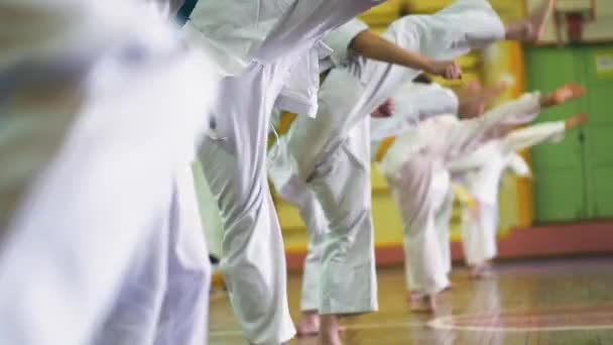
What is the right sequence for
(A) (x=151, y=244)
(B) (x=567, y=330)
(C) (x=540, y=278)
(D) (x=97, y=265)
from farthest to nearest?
(C) (x=540, y=278) → (B) (x=567, y=330) → (A) (x=151, y=244) → (D) (x=97, y=265)

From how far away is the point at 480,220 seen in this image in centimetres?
1176

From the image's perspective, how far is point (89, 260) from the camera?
1.43 metres

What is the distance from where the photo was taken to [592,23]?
14.3 m

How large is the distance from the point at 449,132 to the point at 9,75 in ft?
22.9

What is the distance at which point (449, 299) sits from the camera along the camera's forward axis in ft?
26.7

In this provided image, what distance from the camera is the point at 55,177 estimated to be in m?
1.41

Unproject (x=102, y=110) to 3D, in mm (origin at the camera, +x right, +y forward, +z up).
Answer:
(-170, 1490, 52)

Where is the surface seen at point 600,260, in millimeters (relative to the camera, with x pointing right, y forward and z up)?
(2112, 12828, -634)

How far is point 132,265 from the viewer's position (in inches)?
89.0

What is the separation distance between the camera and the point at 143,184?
5.00 feet

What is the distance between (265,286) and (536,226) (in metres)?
10.8

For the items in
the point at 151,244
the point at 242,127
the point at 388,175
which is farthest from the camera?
the point at 388,175

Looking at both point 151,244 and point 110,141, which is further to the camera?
point 151,244

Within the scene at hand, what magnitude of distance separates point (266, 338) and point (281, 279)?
0.14 m

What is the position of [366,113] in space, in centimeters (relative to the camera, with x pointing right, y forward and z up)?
(18, 535, 18)

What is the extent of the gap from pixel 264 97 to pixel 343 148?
1.59 meters

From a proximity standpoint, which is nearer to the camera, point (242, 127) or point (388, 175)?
point (242, 127)

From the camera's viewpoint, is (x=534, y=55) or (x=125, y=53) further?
(x=534, y=55)

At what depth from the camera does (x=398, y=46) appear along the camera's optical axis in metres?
4.76

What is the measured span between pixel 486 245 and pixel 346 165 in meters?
6.26

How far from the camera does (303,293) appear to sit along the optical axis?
6126 millimetres

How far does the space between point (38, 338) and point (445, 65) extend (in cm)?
368
